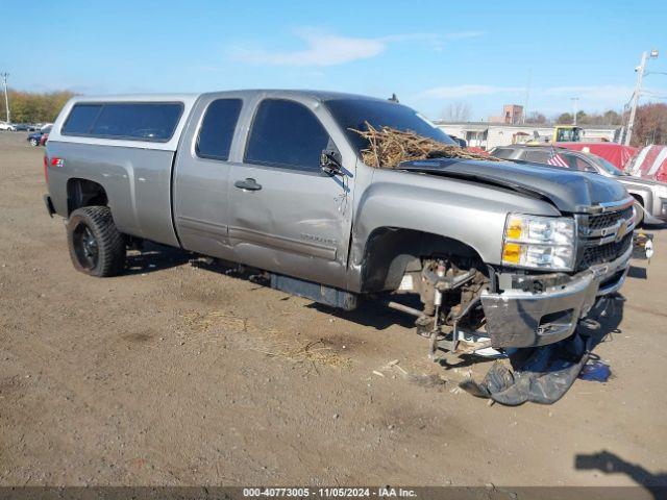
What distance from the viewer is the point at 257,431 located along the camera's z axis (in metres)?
3.29

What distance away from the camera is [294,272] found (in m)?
4.45

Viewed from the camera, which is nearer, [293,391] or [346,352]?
[293,391]

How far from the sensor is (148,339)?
15.0 feet

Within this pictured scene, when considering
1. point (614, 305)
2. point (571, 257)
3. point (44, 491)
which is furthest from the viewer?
point (614, 305)

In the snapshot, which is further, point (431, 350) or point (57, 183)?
point (57, 183)

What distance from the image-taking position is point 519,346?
3.38 metres

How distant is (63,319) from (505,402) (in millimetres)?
3949

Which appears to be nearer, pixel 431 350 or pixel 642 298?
pixel 431 350

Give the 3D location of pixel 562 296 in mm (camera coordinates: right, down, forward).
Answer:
(1418, 288, 3301)

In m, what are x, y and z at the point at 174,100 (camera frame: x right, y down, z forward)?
(-1.63, -1.54, 5.47)

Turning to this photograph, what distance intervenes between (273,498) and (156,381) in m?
1.53

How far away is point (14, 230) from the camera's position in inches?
344

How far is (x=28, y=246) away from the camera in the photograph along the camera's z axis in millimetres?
7676

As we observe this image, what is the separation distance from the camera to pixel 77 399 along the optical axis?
3566mm

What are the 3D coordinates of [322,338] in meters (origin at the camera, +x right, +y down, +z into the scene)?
(-0.10, 0.79, 4.77)

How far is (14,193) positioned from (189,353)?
11.2 metres

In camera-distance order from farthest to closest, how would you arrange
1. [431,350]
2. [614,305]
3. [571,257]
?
[614,305] → [431,350] → [571,257]

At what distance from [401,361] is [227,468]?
185cm

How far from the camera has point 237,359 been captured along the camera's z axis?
167 inches

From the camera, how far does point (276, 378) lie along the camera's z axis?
3.98 metres

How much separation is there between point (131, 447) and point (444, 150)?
10.8 feet

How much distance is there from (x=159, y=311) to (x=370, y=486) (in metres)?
3.14
